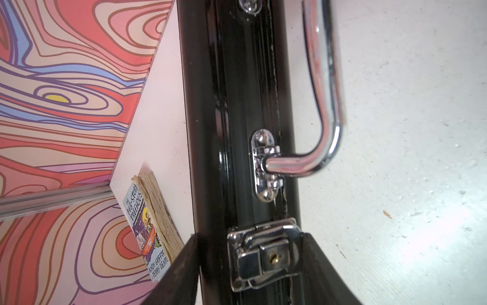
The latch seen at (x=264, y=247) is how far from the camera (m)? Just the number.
0.077
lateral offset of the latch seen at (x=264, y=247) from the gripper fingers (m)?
0.009 to the right
